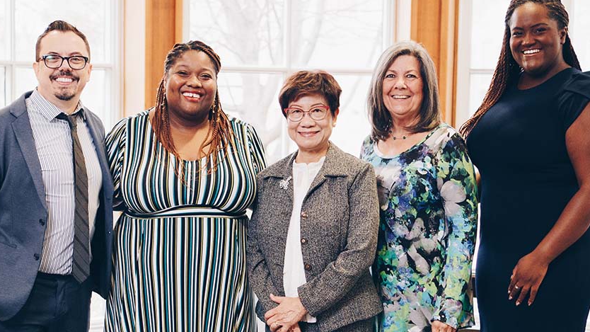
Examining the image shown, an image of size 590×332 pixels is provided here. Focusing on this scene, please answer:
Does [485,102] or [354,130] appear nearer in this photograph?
[485,102]

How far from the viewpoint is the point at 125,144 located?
6.80 feet

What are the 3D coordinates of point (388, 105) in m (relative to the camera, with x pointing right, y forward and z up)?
(0.29, 1.97, 0.19)

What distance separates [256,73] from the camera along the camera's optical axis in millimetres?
3724

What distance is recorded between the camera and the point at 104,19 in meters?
3.54

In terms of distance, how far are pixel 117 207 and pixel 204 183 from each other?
38 centimetres

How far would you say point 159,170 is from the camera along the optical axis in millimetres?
1987

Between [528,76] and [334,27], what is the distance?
1947mm

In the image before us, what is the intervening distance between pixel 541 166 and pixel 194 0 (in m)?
2.38

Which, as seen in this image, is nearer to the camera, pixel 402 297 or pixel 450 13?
pixel 402 297

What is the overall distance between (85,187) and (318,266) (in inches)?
30.0

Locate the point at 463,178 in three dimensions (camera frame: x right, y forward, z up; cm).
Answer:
(49, 185, -4)

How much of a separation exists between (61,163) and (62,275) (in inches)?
13.6

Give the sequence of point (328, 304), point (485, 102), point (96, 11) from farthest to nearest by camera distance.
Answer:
point (96, 11) > point (485, 102) > point (328, 304)

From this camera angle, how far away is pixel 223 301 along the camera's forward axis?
2.00m

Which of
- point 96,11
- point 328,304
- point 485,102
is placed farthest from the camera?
point 96,11

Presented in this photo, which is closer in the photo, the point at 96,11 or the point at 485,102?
the point at 485,102

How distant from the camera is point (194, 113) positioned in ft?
6.64

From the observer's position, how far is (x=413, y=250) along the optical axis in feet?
6.16

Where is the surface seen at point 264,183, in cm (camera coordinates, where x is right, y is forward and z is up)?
(-10, 200, -6)

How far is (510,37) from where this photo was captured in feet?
6.53

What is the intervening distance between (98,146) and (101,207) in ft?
0.65

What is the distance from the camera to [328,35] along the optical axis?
379 cm
